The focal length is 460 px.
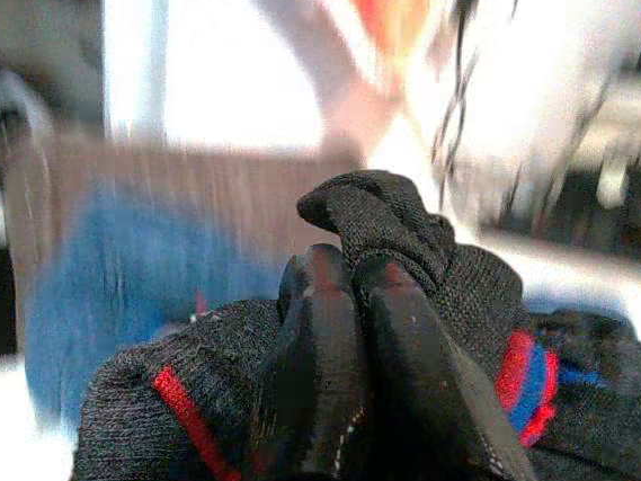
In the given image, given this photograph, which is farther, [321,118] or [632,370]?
[321,118]

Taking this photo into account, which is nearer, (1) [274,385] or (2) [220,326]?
(1) [274,385]

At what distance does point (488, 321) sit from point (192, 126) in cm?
41.3

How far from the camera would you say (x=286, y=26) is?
0.445 m

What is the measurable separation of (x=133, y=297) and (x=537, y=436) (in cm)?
17.7

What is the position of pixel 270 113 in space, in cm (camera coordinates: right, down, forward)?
(-5.2, -13.4, 47.9)

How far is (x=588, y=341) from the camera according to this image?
0.396ft

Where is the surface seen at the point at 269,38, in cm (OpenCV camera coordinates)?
(-5.0, -19.9, 44.6)

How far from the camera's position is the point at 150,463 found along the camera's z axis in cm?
7.9

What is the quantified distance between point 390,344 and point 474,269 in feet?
0.170

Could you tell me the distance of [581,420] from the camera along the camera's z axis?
0.104m

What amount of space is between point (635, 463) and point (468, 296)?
5.1cm

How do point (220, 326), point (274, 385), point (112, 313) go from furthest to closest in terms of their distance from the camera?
point (112, 313)
point (220, 326)
point (274, 385)

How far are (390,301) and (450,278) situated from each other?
3.6 centimetres

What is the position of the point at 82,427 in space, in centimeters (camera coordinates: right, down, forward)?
(-4.5, 3.5, 8.5)

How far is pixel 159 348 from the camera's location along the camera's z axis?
0.091m

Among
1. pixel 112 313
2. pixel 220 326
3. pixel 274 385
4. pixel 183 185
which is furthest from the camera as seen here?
pixel 183 185

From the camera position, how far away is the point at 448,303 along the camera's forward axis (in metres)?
0.099

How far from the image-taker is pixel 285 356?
0.065 metres

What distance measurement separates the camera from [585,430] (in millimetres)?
103

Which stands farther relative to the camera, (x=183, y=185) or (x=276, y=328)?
(x=183, y=185)

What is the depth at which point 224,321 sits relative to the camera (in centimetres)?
10.0

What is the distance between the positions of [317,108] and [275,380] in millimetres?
468
